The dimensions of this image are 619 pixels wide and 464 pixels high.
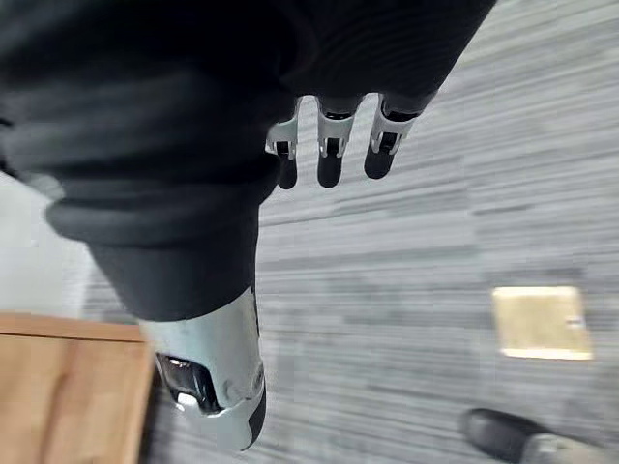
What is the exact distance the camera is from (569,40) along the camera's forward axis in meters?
0.58

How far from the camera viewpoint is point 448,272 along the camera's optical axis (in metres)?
0.56

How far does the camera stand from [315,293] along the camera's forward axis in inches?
26.17

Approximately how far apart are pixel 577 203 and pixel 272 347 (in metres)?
0.65

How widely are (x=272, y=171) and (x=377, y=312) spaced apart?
57.4cm

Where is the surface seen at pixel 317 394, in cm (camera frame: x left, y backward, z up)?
(-3.5, -59.3, -31.3)

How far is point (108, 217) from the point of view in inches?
1.96

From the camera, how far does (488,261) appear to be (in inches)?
20.80

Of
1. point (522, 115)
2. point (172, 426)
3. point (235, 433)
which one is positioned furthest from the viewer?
point (172, 426)

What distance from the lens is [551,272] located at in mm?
482

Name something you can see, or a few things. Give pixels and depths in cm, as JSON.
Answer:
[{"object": "brass-coloured floor plate", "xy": [539, 321], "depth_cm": 46.9}]

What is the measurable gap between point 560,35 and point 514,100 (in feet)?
0.57

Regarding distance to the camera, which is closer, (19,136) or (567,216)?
(19,136)

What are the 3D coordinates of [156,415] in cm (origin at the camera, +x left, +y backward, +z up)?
(38.7, -78.1, -46.8)

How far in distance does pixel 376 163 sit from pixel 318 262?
52.7 centimetres

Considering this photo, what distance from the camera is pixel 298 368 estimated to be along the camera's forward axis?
628 mm

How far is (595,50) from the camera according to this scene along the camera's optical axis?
552mm

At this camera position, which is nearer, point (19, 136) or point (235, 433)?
point (19, 136)
